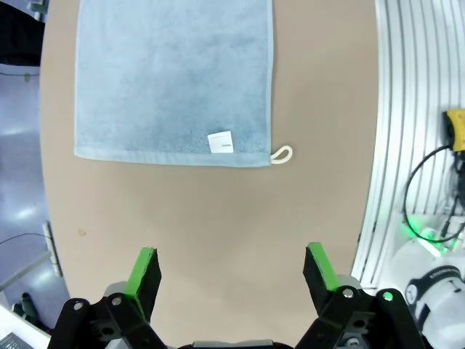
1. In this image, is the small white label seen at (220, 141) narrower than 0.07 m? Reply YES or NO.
YES
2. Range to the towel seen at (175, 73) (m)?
It's roughly 0.353 m from the lens.
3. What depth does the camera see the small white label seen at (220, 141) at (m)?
Around 0.366 m.
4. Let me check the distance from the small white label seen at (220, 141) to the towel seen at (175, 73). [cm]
I get 12.0 cm.
